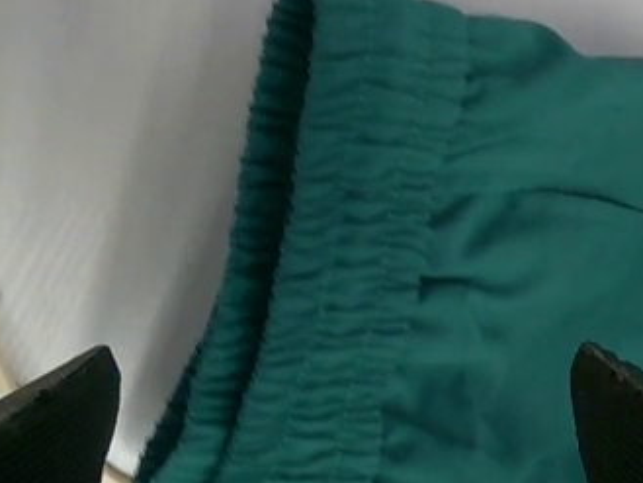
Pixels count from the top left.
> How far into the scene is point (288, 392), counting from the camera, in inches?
8.3 inches
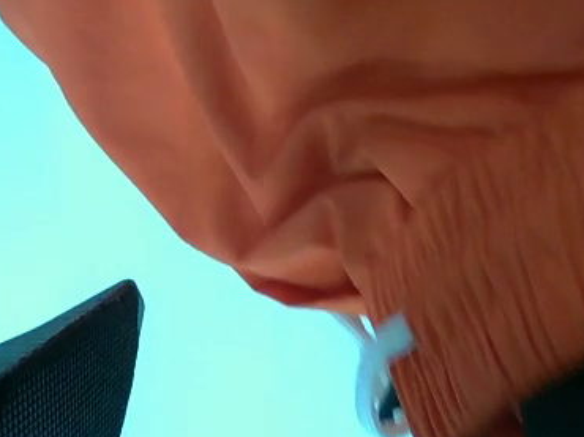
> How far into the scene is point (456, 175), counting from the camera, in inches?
5.1 inches
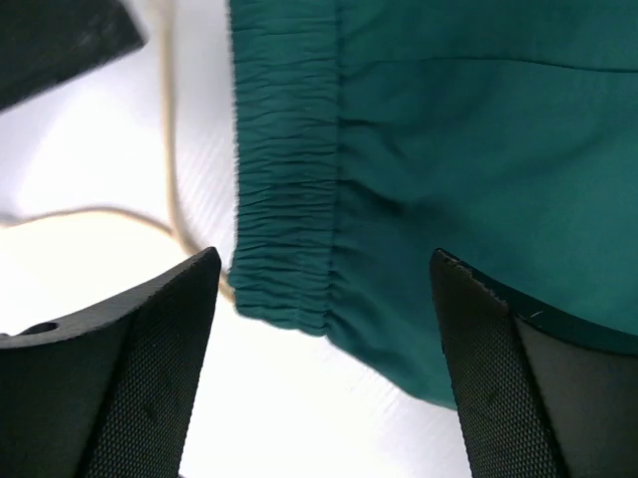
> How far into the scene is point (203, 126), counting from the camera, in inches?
9.7 inches
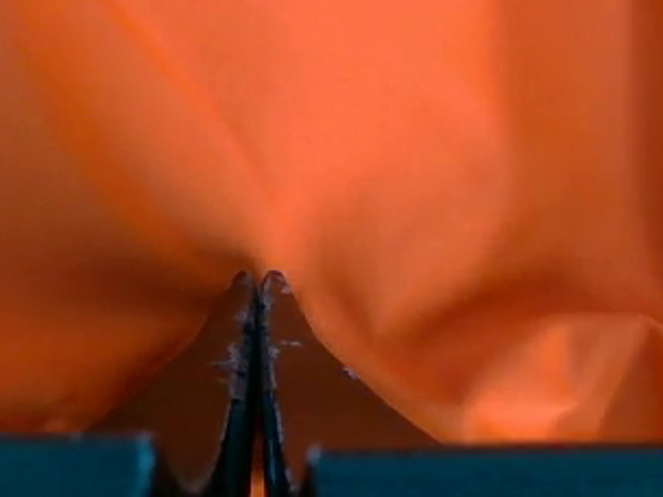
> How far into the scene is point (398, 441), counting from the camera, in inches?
3.1 inches
